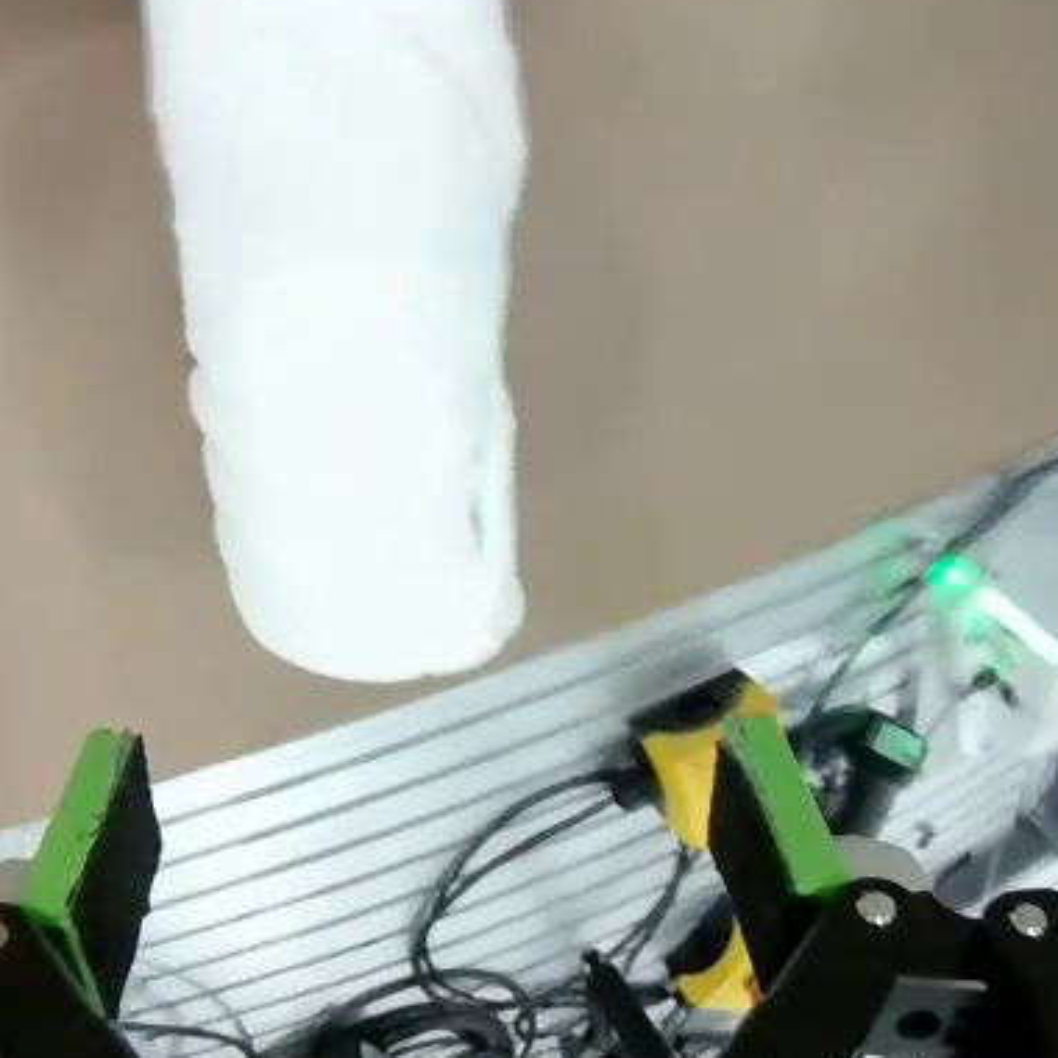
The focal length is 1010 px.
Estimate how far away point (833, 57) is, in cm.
30.3
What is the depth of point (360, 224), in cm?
20.4
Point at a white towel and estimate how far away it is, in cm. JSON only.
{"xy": [341, 243], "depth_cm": 20.6}
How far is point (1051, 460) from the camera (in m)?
0.629
